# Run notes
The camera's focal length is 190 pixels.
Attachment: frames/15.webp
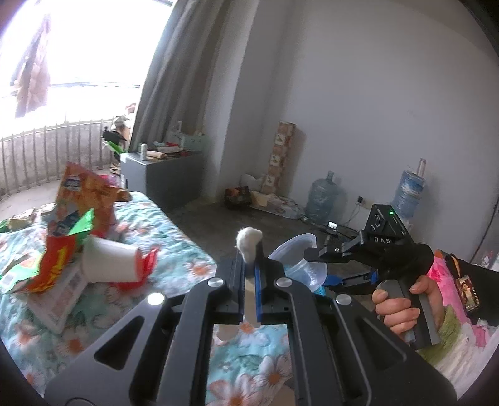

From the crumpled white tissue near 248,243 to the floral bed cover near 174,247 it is 291 millimeters.
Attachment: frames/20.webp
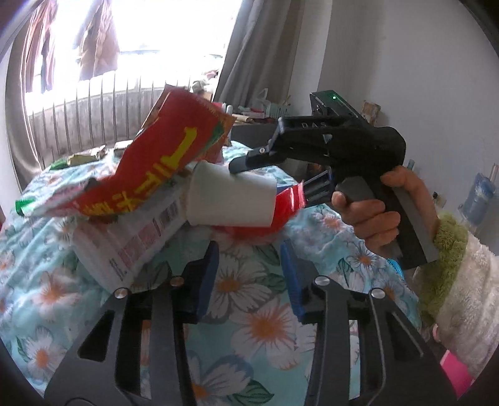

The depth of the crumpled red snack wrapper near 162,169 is 94 millimeters.
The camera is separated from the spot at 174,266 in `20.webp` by 163 millimeters.
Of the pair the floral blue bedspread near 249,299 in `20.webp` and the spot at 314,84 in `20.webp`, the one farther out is the spot at 314,84 in `20.webp`.
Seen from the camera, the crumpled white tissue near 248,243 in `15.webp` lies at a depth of 104 millimeters.
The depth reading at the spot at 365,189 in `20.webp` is 162 millimeters.
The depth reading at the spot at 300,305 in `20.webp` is 70 millimeters.
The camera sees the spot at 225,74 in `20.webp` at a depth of 1151 millimeters.
